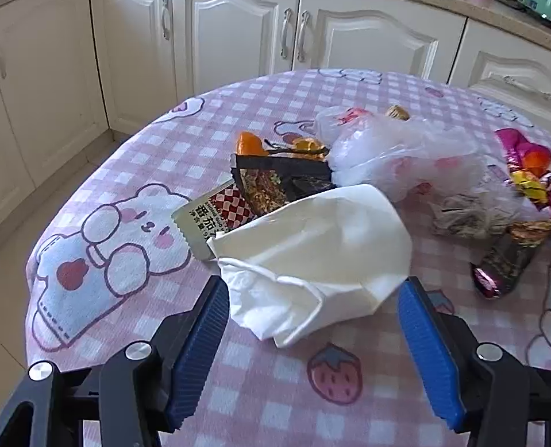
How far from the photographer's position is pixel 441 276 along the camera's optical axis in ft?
0.66

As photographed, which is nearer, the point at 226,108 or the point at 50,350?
the point at 50,350

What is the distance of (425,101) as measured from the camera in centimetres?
35.6

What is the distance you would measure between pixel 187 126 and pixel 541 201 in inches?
11.45

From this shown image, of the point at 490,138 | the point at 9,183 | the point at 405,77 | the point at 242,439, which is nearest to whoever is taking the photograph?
the point at 242,439

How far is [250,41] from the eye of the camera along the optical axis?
888mm

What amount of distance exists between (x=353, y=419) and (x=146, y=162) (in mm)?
223

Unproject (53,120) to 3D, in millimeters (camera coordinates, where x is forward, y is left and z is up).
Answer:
(1083, 831, 353)

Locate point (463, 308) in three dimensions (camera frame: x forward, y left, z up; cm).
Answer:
(18.4, -10.9, -5.3)

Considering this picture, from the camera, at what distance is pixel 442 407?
0.07 m

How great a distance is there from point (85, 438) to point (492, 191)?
0.943 ft

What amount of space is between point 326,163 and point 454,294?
115 mm

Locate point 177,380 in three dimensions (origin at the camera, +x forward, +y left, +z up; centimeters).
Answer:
(7.4, 2.3, -3.6)

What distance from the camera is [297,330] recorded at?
148 mm

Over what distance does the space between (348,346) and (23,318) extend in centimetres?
109.8

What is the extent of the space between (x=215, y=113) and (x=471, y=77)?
704 mm

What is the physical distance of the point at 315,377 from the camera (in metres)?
0.16

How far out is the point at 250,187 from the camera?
20.2 cm

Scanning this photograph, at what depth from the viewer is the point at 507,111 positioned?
1.211 ft

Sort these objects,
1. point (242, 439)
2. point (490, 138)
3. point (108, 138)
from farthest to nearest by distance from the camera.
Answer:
point (108, 138) > point (490, 138) > point (242, 439)

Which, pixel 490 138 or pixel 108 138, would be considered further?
pixel 108 138

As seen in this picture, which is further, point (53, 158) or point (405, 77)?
point (53, 158)

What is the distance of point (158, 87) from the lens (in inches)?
44.85
